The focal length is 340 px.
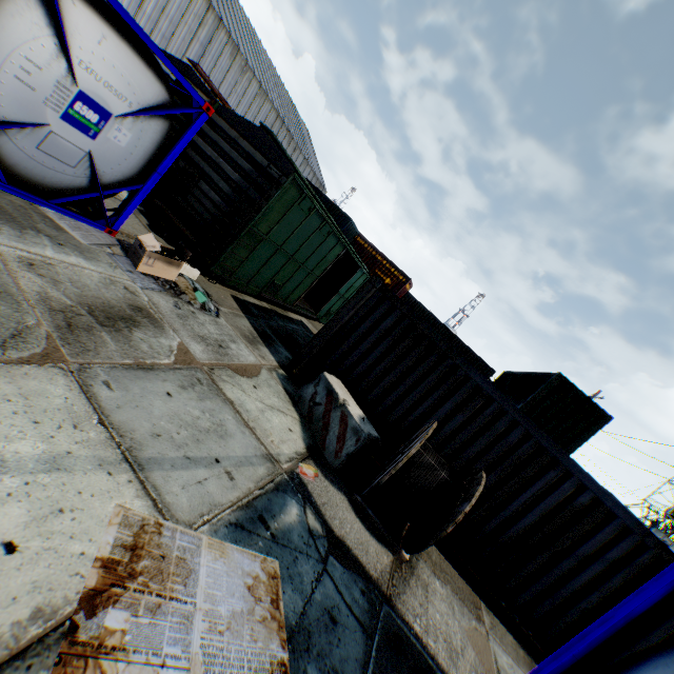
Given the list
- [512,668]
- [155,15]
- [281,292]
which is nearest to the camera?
[512,668]

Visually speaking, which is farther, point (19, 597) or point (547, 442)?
point (547, 442)

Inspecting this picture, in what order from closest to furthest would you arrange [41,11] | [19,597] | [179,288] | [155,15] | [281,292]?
[19,597] < [41,11] < [179,288] < [281,292] < [155,15]

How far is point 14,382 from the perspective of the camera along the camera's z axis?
9.09 ft

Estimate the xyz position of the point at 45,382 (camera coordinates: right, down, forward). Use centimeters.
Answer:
(-258, 41, 298)

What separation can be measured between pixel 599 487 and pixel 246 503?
20.0ft

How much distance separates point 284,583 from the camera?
3234 mm

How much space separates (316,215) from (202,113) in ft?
14.4

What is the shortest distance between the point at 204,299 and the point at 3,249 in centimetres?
377

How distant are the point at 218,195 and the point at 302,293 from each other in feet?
17.0

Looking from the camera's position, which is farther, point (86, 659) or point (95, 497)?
point (95, 497)

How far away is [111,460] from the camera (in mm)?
2877

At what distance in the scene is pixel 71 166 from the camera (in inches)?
208

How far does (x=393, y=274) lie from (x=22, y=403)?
970 inches

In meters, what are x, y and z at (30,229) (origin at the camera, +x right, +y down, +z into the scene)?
(-4.21, -1.48, 4.62)

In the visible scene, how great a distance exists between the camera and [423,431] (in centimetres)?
582

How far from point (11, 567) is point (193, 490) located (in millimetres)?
1449

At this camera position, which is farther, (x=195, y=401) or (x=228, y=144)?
(x=228, y=144)

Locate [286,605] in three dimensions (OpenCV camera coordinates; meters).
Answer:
(-0.46, 2.44, 3.07)

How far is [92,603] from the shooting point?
2059 millimetres

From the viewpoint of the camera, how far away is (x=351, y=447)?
5.76 metres

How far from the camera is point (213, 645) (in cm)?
238

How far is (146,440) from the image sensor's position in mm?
3324
